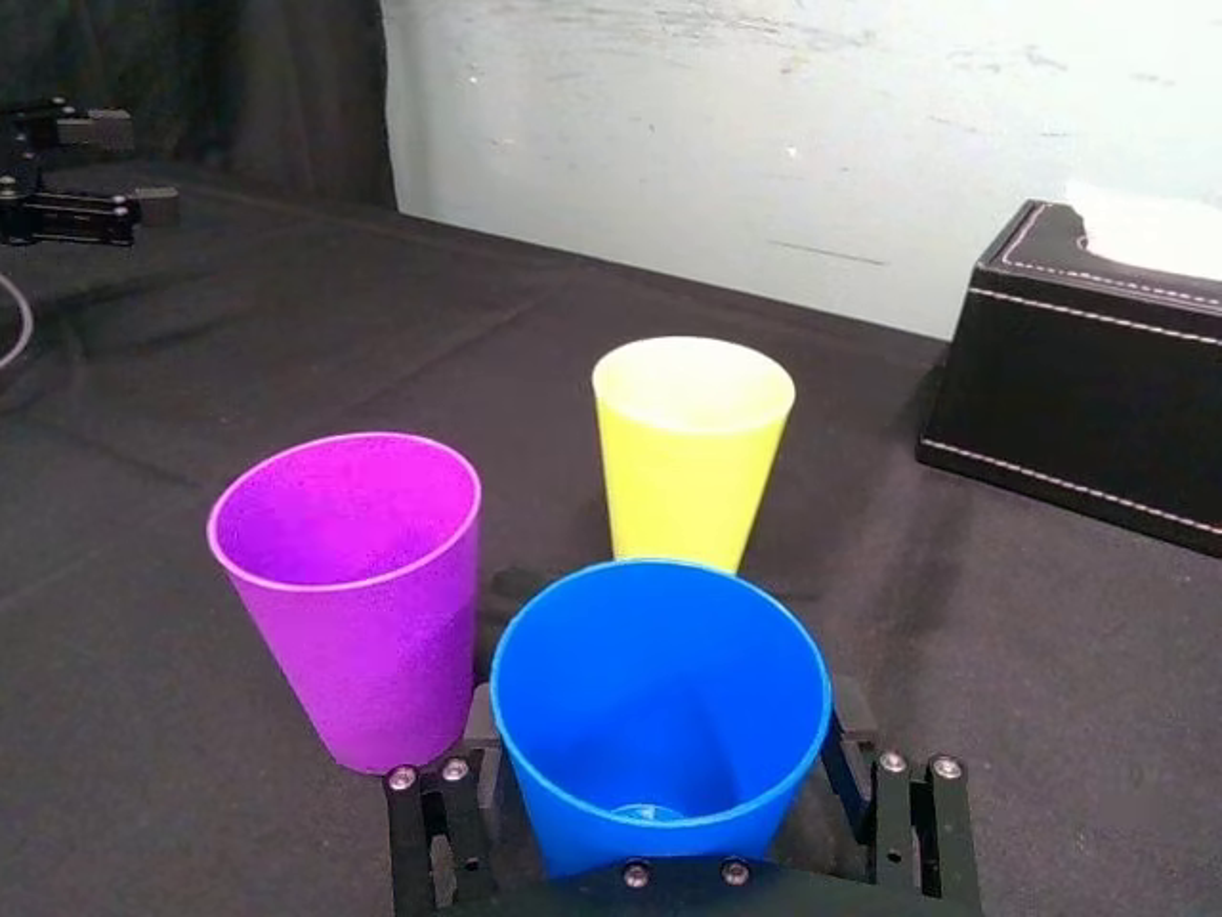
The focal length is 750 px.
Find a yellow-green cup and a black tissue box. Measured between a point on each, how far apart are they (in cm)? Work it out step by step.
Yellow-green cup: at (692, 449), depth ≈ 21.6 cm
Black tissue box: at (1098, 383), depth ≈ 29.3 cm
Offset in the image plane ≈ 17.0 cm
Depth offset = 29.3 − 21.6 = 7.7 cm
Total distance = √(offset in the image plane² + depth offset²) = √(17.0² + 7.7²) = 18.7 cm
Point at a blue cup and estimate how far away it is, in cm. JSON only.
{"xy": [659, 734], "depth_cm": 18.7}
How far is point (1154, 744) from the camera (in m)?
0.23
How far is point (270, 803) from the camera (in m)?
0.20
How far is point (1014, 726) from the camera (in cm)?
23.1
